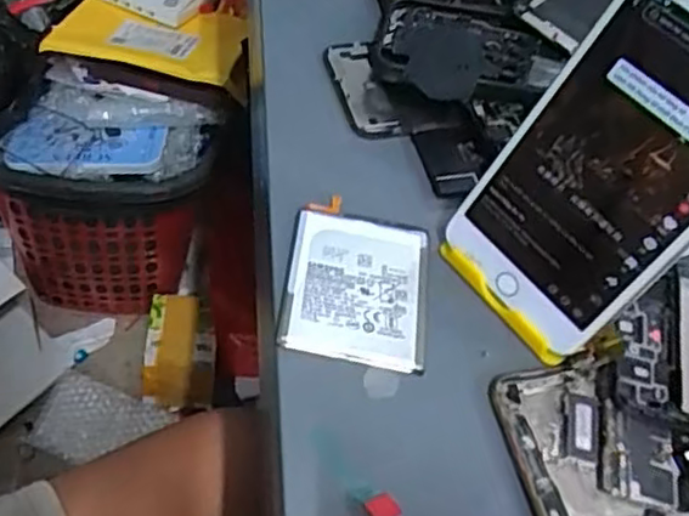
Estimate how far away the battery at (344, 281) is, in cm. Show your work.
Endpoints: (286, 278), (423, 303)
Real size: about 6.1 cm
Apparent size = sqrt((423 - 286)^2 + (303 - 278)^2) = 139 px
Focal length: about 770 px
Distance = focal length * real size / apparent size = 770 * 6.1 / 139 = 33.8 cm
